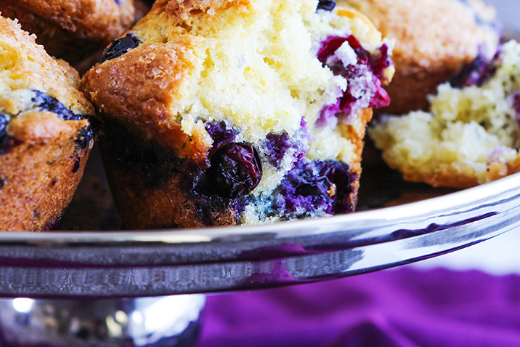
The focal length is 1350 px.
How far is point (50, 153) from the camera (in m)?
0.301
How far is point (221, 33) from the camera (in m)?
0.318
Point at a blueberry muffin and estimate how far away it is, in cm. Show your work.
Location: (239, 104)
Endpoints: (105, 146), (389, 61)
Apparent size = √((389 − 105)² + (146 − 61)²) = 296 px
True size ≈ 7.0 cm
Depth = focal length × true size / apparent size = 1350 × 7.0 / 296 = 31.9 cm
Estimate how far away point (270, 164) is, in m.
0.314
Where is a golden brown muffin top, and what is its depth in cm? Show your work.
Location: (227, 63)
Endpoints: (86, 86), (381, 38)
Apparent size = √((381 − 86)² + (86 − 38)²) = 299 px
True size ≈ 7.1 cm
Depth = focal length × true size / apparent size = 1350 × 7.1 / 299 = 32.1 cm
